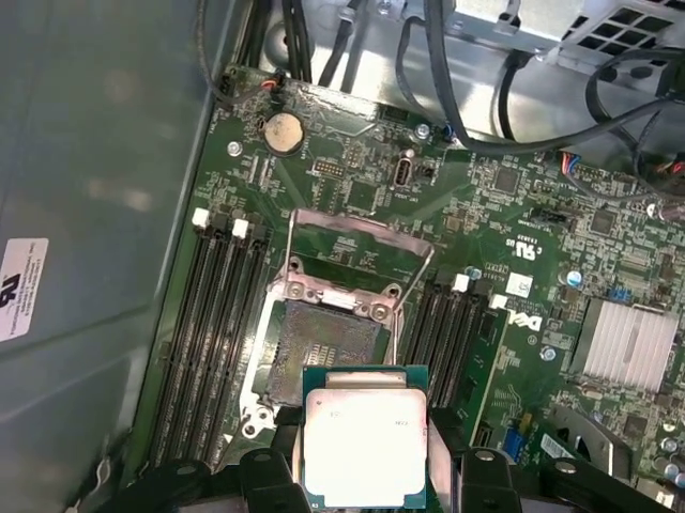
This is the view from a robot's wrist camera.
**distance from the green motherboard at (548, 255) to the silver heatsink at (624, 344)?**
2.4 in

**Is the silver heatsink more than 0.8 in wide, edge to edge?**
yes

